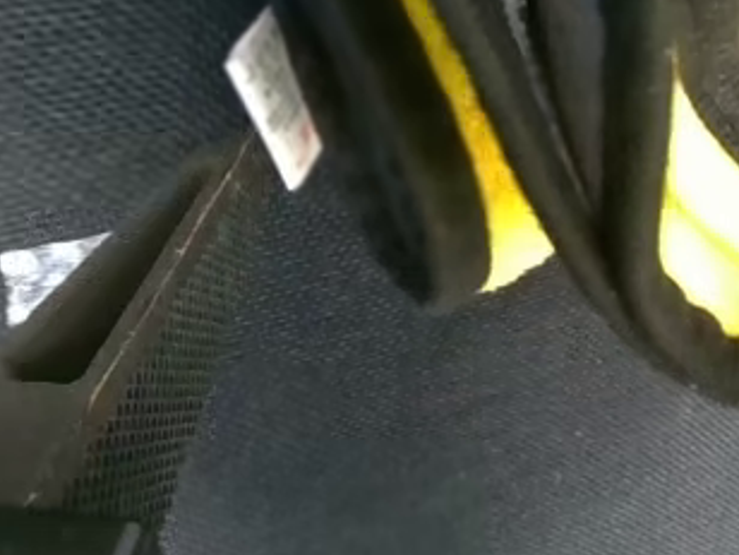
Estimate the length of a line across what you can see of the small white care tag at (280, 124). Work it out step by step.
True span ~ 2.5 cm
Opposite edges: (247, 32), (302, 183)
Span in the image = sqrt((302 - 247)**2 + (183 - 32)**2) = 161 px
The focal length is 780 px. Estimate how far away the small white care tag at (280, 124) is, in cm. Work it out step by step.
Distance = focal length * true span / span in the image = 780 * 2.5 / 161 = 12.1 cm
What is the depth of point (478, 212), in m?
0.123
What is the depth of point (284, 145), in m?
0.120
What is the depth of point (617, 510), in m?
0.196
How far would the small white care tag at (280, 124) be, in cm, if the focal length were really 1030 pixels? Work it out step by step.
Distance = focal length * true span / span in the image = 1030 * 2.5 / 161 = 16.0 cm
